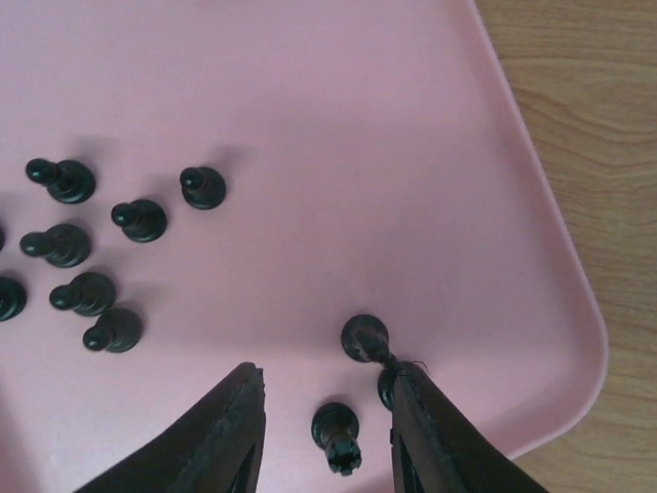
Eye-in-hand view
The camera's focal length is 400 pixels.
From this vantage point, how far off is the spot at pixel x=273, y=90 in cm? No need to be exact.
15 cm
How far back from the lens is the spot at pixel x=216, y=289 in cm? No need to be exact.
15 cm
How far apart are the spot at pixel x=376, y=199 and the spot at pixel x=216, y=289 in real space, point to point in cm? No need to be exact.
7 cm
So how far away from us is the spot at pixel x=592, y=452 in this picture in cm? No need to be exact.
16 cm
